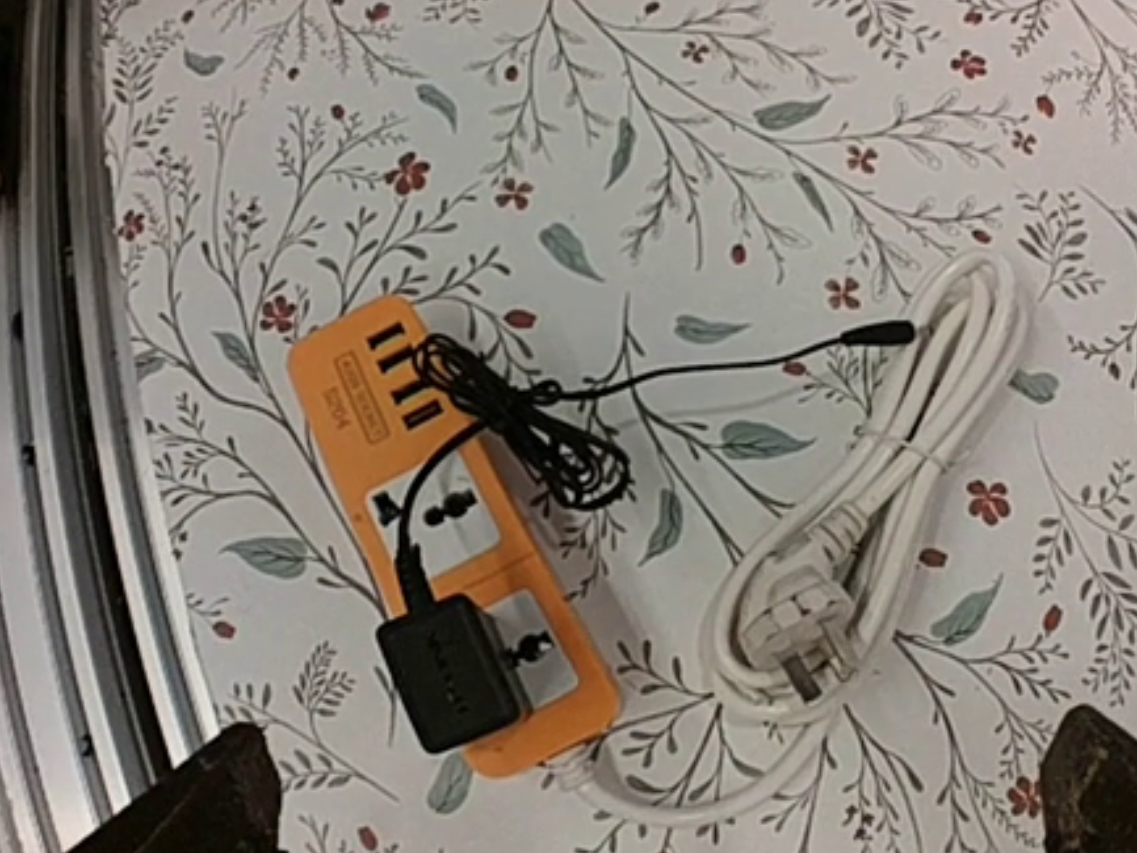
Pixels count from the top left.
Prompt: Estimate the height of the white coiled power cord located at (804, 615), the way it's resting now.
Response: approx. 4.6 cm

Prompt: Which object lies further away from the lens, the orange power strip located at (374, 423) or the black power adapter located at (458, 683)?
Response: the orange power strip

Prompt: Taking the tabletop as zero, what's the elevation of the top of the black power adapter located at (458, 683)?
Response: approx. 8.0 cm

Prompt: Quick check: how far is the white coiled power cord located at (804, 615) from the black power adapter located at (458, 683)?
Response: approx. 9.6 cm

